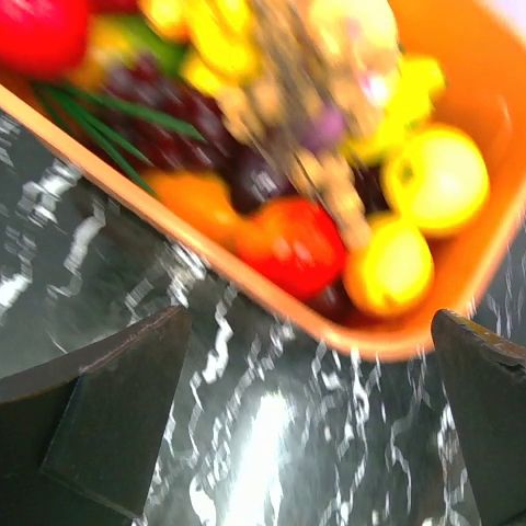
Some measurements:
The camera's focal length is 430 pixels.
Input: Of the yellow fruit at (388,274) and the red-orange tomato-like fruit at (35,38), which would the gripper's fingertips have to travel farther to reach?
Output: the red-orange tomato-like fruit
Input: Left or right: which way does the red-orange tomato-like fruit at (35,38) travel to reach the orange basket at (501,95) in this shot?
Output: right
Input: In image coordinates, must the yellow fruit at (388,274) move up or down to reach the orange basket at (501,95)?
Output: up
